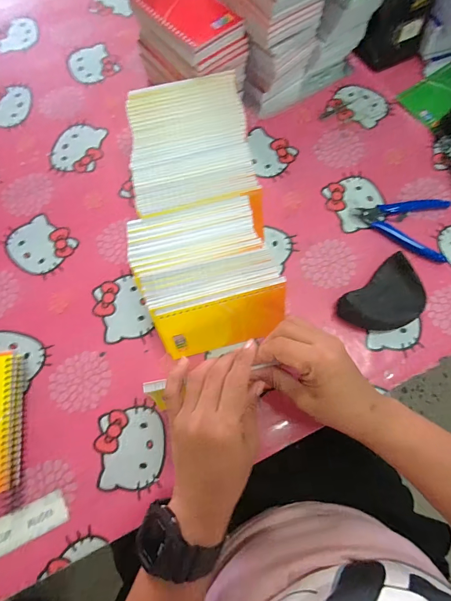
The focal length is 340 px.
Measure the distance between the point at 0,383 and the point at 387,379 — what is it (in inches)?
16.16

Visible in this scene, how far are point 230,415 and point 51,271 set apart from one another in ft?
0.971

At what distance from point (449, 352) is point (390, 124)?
1.061 ft

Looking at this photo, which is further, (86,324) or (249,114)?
(249,114)

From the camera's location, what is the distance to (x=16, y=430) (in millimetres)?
347

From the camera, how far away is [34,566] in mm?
320

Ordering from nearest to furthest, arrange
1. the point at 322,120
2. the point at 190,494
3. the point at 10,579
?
the point at 190,494 → the point at 10,579 → the point at 322,120

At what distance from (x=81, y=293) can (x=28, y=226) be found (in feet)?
0.405

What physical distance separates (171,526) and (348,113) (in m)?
0.542

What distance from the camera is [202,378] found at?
28.1 cm

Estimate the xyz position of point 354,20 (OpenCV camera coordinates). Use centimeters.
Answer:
(17.6, -38.4, 46.5)

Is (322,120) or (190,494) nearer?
(190,494)

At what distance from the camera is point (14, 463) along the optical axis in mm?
339

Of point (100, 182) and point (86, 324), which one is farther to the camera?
point (100, 182)

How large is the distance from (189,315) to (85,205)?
0.238m

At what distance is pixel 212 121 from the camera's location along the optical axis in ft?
1.287

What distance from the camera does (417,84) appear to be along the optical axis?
19.64 inches

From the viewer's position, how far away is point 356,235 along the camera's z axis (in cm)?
42.7

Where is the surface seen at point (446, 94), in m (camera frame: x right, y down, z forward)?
(0.316, -0.295, 0.484)

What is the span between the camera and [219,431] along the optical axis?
0.825ft

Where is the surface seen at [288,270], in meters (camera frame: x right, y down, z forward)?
(0.077, -0.037, 0.415)

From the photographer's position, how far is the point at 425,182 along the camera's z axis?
45.1 centimetres

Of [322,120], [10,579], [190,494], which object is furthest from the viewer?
[322,120]
